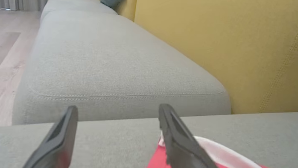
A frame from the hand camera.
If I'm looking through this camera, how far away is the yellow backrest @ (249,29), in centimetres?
62 centimetres
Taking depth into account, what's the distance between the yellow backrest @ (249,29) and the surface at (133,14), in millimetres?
1028 millimetres
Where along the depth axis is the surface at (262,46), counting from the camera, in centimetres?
58 centimetres
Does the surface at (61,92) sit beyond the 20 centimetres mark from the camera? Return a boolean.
true
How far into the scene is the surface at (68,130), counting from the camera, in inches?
3 inches
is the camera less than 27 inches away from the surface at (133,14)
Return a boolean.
false
